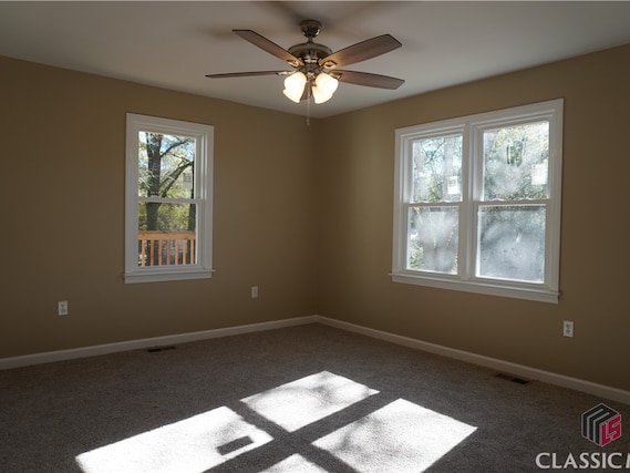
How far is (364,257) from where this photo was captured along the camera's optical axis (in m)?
5.14

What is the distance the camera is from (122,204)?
429 centimetres

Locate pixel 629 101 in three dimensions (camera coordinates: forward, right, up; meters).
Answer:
(3.20, 2.15, 0.92)

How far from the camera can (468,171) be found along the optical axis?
4.15 metres

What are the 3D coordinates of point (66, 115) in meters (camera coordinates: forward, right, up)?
(4.00, -2.10, 1.02)

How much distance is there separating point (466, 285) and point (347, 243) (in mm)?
1585

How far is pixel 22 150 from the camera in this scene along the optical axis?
3797mm

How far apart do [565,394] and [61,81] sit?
4646mm

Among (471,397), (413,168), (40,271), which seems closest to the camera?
(471,397)

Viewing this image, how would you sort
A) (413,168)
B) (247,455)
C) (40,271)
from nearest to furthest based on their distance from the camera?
(247,455), (40,271), (413,168)

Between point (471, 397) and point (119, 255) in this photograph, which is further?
point (119, 255)

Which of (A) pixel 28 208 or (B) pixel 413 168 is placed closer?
(A) pixel 28 208

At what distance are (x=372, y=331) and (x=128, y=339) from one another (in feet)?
7.96

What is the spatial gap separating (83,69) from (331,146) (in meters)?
2.67

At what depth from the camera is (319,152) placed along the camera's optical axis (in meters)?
5.70

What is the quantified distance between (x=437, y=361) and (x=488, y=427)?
1.32m

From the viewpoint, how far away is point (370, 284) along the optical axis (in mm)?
5077

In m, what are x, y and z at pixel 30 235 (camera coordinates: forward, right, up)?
(3.85, -2.32, 0.01)

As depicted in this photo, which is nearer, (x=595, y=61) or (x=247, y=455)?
(x=247, y=455)

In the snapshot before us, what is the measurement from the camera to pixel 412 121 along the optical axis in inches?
182

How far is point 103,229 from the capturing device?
166 inches

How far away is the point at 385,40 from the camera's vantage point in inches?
99.1

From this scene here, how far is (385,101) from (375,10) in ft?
6.79
